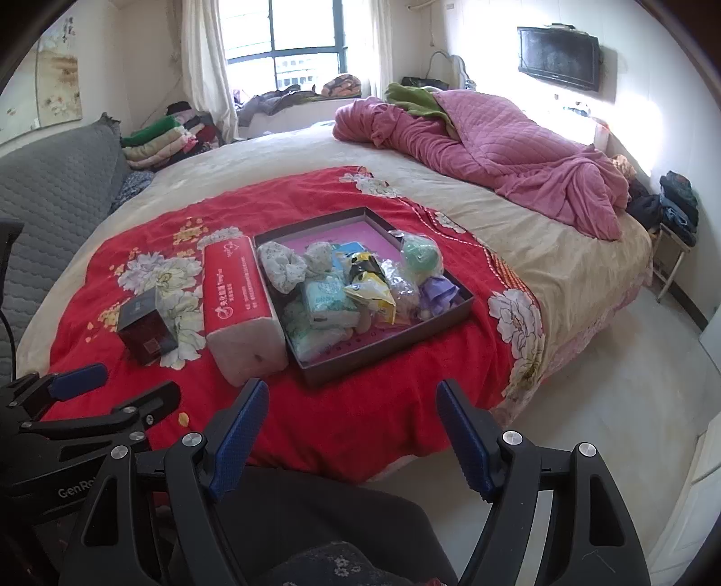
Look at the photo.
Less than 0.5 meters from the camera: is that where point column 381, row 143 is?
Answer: No.
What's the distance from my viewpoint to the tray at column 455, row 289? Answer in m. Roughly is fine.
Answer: 0.32 meters.
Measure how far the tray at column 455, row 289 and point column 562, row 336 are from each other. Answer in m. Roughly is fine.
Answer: 0.24 meters.
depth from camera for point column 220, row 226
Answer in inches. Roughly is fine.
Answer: 23 inches.
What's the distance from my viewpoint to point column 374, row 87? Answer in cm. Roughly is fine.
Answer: 236 centimeters.
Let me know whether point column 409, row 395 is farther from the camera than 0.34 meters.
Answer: No.
